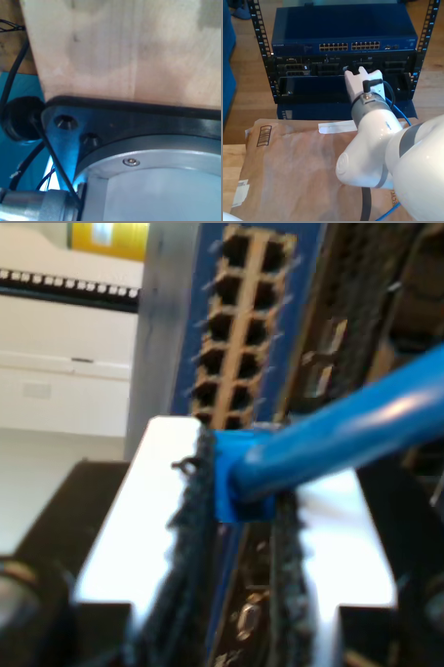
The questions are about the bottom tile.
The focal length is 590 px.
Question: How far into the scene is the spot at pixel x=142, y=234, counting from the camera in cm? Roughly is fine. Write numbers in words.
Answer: Sixty-three centimetres.

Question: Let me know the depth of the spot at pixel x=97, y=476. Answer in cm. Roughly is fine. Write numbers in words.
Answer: Nine centimetres.

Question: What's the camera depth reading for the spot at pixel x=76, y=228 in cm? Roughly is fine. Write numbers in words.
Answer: Sixty-two centimetres.

